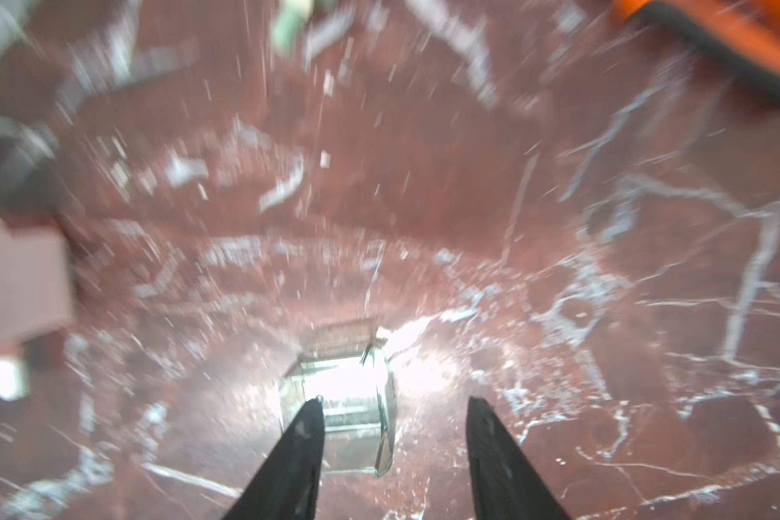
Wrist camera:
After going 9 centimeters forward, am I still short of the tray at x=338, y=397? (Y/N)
N
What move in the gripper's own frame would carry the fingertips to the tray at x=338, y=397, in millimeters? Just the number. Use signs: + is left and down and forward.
+35, +88, +75
